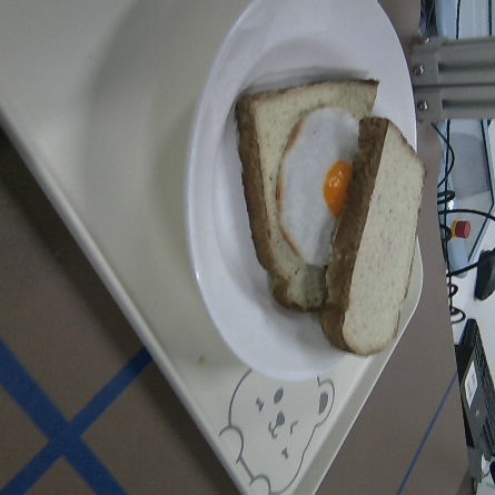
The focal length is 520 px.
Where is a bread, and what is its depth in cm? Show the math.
Position in the image: (376, 216)
Endpoints: (353, 352), (397, 129)
Apparent size = √((397 − 353)² + (352 − 129)²) = 227 px
Physical size ≈ 13.1 cm
Distance = focal length × physical size / apparent size = 520 × 13.1 / 227 = 30.0 cm
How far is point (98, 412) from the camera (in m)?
0.239
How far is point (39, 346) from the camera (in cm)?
21.2
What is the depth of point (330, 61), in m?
0.289
